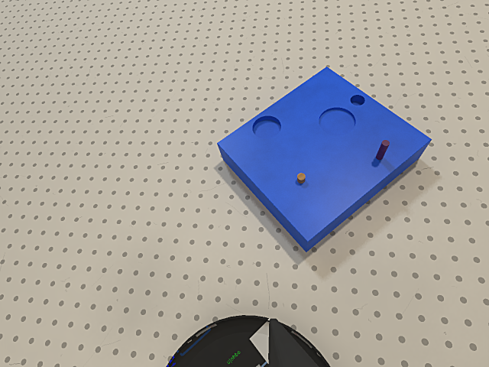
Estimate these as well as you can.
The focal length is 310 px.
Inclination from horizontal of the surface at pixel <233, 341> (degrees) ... 0
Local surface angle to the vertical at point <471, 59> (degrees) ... 90
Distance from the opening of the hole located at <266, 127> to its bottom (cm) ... 0.7
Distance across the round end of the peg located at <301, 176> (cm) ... 0.9
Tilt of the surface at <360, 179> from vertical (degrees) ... 90
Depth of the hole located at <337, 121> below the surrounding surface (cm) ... 0.4
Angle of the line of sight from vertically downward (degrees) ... 29
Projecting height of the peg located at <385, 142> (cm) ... 2.7
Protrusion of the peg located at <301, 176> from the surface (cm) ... 0.8
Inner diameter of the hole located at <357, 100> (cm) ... 1.8
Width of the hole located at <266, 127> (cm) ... 3.6
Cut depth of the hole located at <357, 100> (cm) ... 1.1
